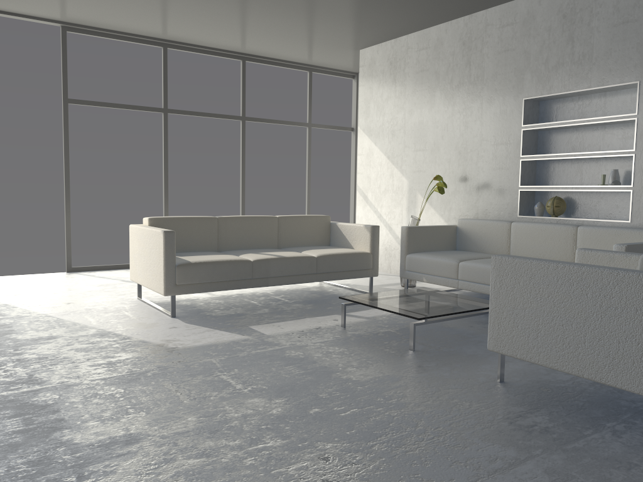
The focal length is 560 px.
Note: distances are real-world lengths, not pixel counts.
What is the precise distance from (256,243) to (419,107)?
2.24 m

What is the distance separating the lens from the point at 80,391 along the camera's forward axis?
2.36m

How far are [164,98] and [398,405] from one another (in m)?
4.95

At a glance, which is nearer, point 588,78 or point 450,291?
point 588,78

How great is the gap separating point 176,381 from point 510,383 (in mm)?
1522

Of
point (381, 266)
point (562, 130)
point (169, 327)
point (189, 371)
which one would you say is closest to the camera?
point (189, 371)

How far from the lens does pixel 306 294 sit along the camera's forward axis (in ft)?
15.5

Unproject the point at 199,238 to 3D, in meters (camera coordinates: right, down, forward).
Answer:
(-0.97, -0.02, 4.45)

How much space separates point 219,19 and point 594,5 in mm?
3260

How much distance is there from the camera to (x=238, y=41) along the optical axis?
20.0 feet

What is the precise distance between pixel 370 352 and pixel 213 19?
12.5ft

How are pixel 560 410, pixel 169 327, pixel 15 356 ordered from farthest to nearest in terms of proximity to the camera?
pixel 169 327
pixel 15 356
pixel 560 410

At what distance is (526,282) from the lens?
2351mm

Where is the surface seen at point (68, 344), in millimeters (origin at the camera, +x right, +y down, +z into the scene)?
(-1400, 572, 3085)

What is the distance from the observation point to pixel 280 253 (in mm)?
4397

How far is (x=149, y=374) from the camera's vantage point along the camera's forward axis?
8.53 ft

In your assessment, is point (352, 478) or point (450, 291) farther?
point (450, 291)

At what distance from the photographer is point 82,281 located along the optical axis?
5201 mm

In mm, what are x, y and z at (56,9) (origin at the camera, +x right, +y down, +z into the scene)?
(-2432, -2126, 5117)

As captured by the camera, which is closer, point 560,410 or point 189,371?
point 560,410

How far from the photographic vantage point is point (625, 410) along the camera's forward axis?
7.38ft

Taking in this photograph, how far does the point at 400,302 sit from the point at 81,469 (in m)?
2.14

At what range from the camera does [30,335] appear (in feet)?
10.7
